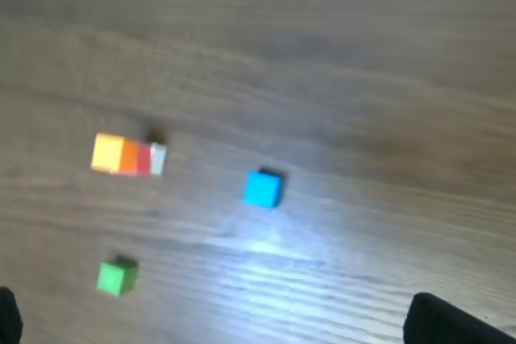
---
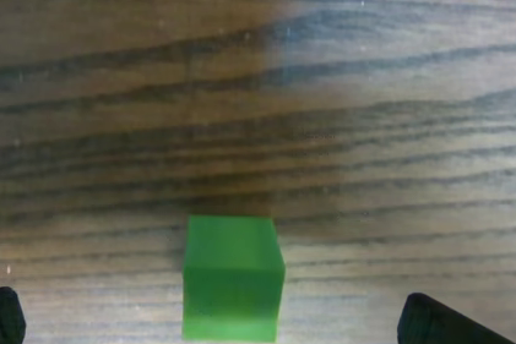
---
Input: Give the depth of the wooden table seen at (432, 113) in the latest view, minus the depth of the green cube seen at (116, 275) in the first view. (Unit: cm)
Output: -27.0 centimeters
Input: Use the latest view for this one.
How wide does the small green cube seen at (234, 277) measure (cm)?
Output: 2.5 centimeters
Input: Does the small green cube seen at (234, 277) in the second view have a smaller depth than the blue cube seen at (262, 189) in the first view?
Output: yes
